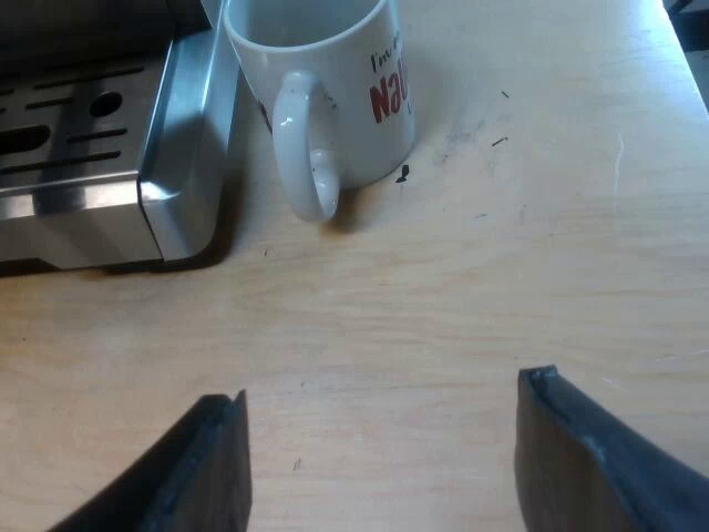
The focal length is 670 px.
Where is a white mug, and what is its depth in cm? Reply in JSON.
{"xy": [321, 78], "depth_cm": 30.8}
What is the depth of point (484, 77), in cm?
40.4
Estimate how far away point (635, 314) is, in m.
0.303
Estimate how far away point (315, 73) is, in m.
0.305
